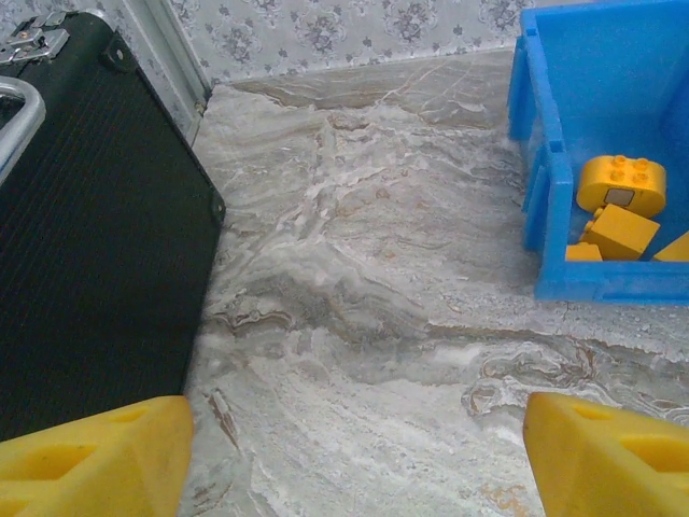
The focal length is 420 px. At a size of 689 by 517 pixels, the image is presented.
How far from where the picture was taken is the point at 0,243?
0.188 metres

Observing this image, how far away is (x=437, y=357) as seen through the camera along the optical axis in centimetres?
32.4

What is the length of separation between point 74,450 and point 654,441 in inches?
3.78

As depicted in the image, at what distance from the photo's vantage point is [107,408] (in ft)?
0.825

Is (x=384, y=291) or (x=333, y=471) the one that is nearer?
(x=333, y=471)

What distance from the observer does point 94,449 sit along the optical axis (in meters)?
0.068

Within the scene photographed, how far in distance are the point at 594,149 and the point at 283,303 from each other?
12.99 inches

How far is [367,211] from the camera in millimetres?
415

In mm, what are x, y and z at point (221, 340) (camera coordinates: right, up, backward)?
(-111, -70, -364)

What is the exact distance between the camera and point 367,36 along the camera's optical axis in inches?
21.49

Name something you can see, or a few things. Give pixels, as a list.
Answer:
- bin [548,194]

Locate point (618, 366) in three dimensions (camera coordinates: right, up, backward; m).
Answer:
(0.191, -0.076, -0.297)

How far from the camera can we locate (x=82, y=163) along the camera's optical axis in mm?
238

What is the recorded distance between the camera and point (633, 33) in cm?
35.2

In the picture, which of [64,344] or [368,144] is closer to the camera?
[64,344]

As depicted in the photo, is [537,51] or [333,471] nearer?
[333,471]

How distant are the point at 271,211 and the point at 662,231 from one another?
352 millimetres

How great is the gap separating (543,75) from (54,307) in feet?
1.149
